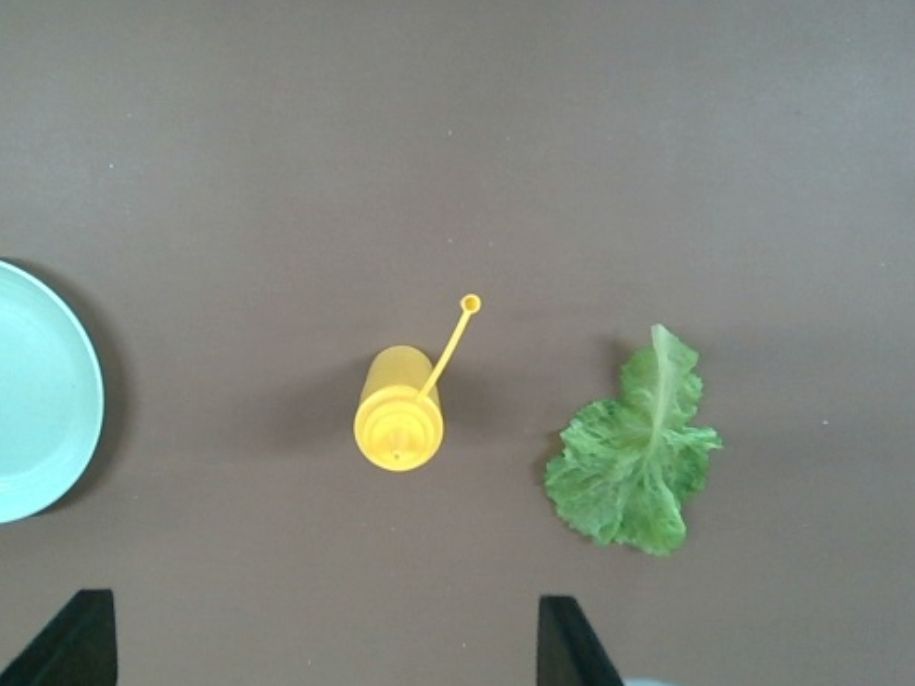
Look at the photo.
Input: Would the leaf make it through a 200 millimetres-wide passage? Yes or no?
Output: yes
Input: what length is the leaf
A rough figure will do. Don't use digits.
Output: one hundred sixty millimetres
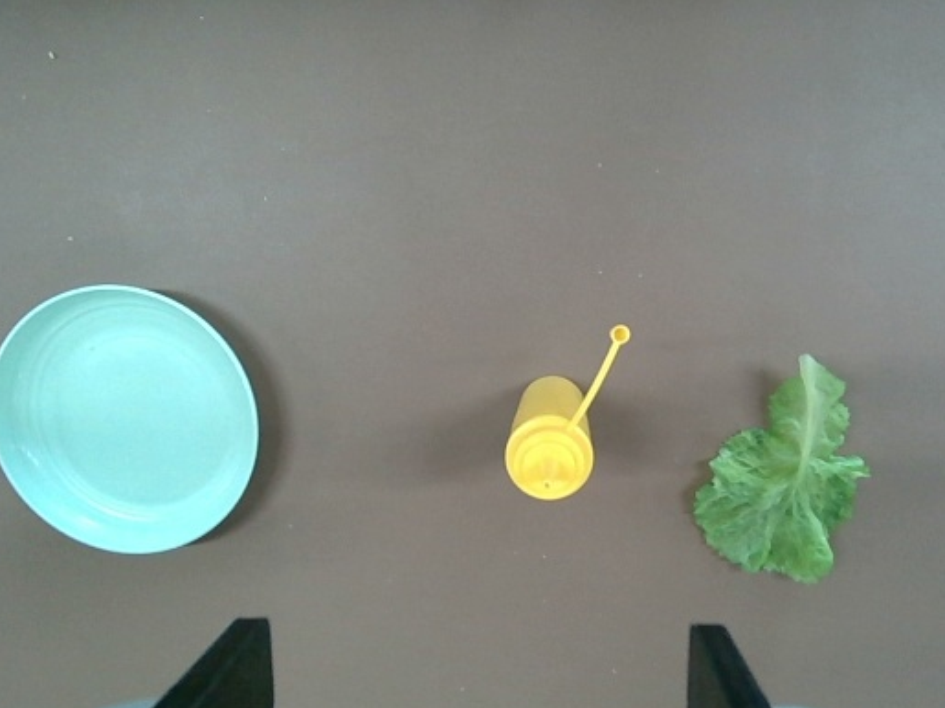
Input: Would the ruffled green lettuce leaf make it through a 220 millimetres-wide passage? Yes or no?
Output: yes
Input: what length is the ruffled green lettuce leaf
A rough figure will do. Don't use digits.
Output: one hundred fifty-seven millimetres
